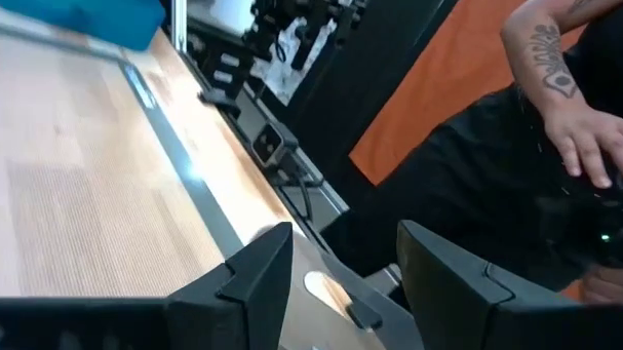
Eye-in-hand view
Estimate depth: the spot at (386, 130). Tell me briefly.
Somewhere near 2066 millimetres.
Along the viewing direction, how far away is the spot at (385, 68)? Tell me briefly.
Roughly 2106 millimetres.
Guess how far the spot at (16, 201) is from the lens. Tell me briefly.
The depth is 220 millimetres.
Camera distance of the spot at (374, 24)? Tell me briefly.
Roughly 2184 millimetres from the viewpoint.
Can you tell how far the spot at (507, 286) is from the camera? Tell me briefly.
63 millimetres.
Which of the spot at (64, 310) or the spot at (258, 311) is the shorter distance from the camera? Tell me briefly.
The spot at (64, 310) is nearer.
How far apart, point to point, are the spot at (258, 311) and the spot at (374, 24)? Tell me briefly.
They're about 2387 millimetres apart.
